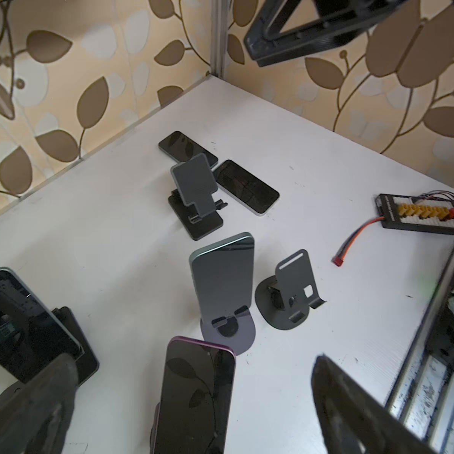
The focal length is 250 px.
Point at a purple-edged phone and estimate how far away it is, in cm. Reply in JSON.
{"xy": [191, 424], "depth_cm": 25.4}
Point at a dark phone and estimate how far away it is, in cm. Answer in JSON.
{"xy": [236, 180], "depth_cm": 54.7}
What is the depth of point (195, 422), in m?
0.25
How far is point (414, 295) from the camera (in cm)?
40.9
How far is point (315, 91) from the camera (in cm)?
67.5
